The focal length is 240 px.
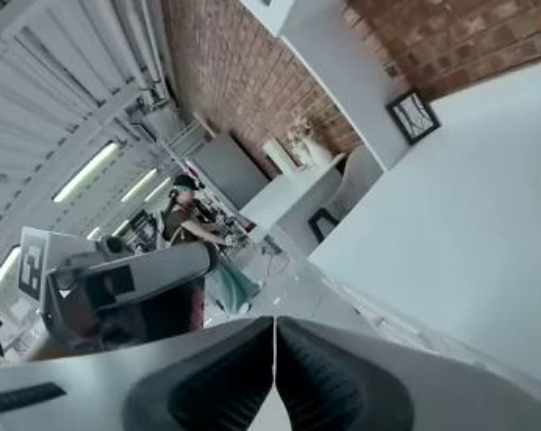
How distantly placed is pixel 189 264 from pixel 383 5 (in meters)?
0.85

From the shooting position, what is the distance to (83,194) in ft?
12.41

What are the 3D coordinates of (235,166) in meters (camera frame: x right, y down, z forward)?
(-0.399, -0.555, 2.624)

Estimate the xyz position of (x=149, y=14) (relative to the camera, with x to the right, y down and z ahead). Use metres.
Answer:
(-0.987, -1.593, 1.423)

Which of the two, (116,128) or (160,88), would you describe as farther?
(116,128)

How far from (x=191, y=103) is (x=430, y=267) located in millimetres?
3383

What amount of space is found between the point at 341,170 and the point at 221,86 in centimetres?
136.0

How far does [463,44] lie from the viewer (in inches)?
17.29

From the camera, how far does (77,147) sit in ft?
8.29

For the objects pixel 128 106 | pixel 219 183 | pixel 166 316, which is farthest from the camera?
pixel 128 106

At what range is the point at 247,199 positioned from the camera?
2.65 meters

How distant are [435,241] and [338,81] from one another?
1.637 ft

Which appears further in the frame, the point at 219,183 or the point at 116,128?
the point at 116,128

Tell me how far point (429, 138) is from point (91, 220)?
5196mm

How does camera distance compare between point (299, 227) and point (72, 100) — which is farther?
point (72, 100)

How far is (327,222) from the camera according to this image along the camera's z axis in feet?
3.96

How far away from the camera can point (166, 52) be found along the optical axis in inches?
85.22

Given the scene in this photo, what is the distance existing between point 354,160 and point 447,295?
894 mm

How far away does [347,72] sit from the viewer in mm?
606

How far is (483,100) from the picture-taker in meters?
0.45

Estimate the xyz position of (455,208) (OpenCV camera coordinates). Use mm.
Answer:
(333, -10, 360)

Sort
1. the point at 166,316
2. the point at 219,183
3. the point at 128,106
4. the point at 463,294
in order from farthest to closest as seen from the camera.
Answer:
the point at 128,106 > the point at 219,183 > the point at 463,294 > the point at 166,316

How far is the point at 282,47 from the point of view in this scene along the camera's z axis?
1004 millimetres
